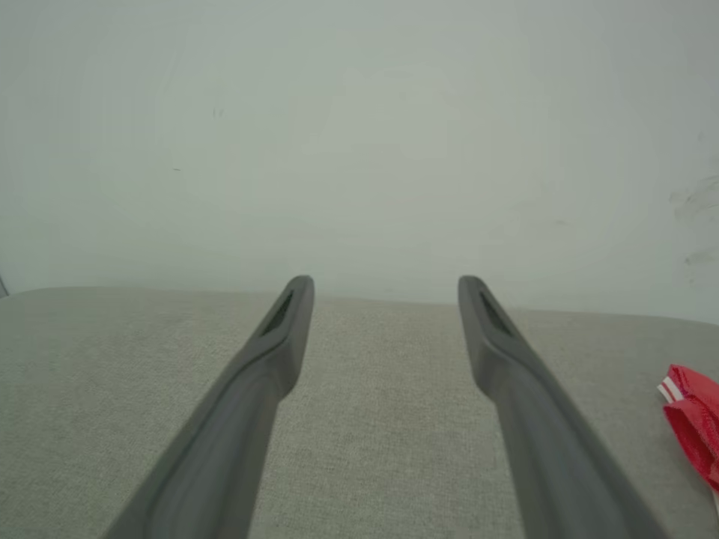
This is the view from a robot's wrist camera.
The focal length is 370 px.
Q1. Estimate depth: the spot at pixel (75,510).
A1. 0.243 m

Q2. I want to know how far the spot at pixel (705,221) is from the camera.
A2. 0.483 m

Q3. Looking at this photo, what's the depth of the spot at pixel (287,90)?
A3. 0.572 m

Q4. What's the extra depth of the spot at pixel (3,150) beyond the spot at pixel (74,336)?
A4. 0.323 m

Q5. Tell me how far into the scene the spot at pixel (109,397) sits, measured from the camera.
A5. 0.340 m

Q6. What distance is the spot at pixel (385,510) from the camera at?
A6. 0.226 m

Q7. distance from the spot at pixel (74,336) to the spot at pixel (705,221)?
A7. 0.853 m

Q8. Could you tell me how far apart the spot at pixel (109,397) and the spot at pixel (3,150) really are?
A8. 0.771 m

